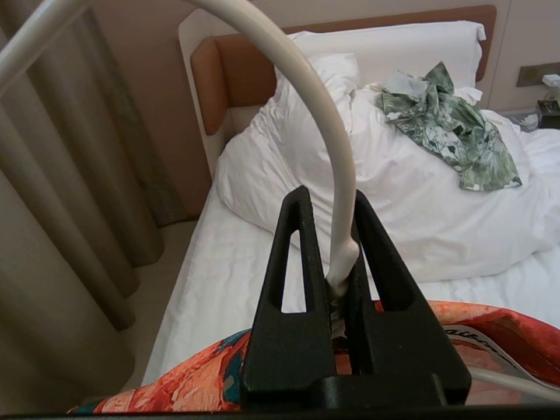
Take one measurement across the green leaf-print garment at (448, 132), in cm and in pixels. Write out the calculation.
Actual size ~ 41.4 cm
Endpoints: (398, 72), (495, 189)
Size in the image = sqrt((495 - 398)**2 + (189 - 72)**2) = 152 px
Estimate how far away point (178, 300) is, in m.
1.047
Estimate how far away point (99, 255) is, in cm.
173.9
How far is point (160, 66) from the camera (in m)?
1.726
